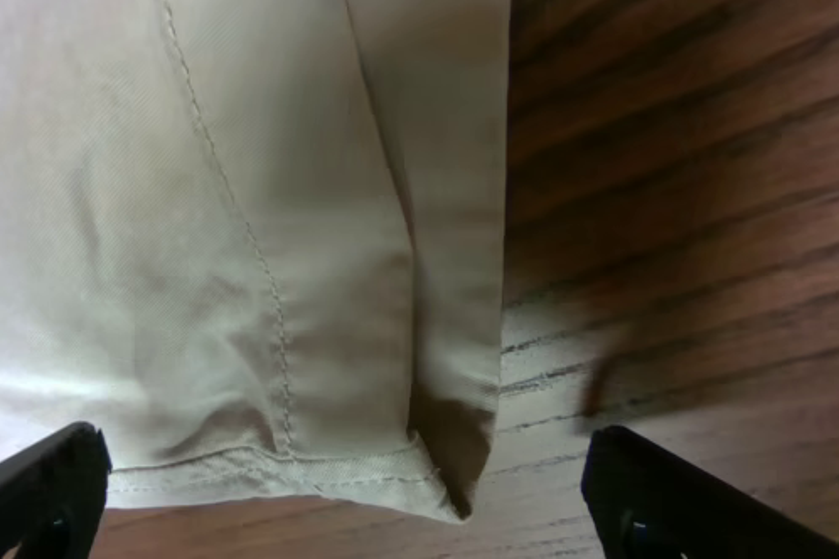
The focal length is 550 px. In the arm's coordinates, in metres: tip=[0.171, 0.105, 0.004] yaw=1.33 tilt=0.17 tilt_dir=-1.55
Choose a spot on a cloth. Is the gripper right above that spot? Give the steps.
Cloth: pixel (157, 147)
Where the gripper would land: (350, 426)
Offset right in the image ≈ -0.035 m
Offset up in the image ≈ 0.048 m
Image right, in the arm's axes = (cos(yaw), sin(yaw)) = (cos(1.33), sin(1.33)) = (0.238, 0.971)
Image up, in the arm's axes = (-sin(yaw), cos(yaw)) = (-0.971, 0.238)
Move = offset right × image right + offset up × image up = -0.035 × (0.238, 0.971) + 0.048 × (-0.971, 0.238) = (-0.055, -0.023) m
Goal = tip + move = (0.171, 0.105) + (-0.055, -0.023) = (0.116, 0.082) m
Length of the move = √((-0.055)² + (-0.023)²) = 0.060 m
Lined up (within 0.02 m)? 0.060 ≥ 0.02, so no
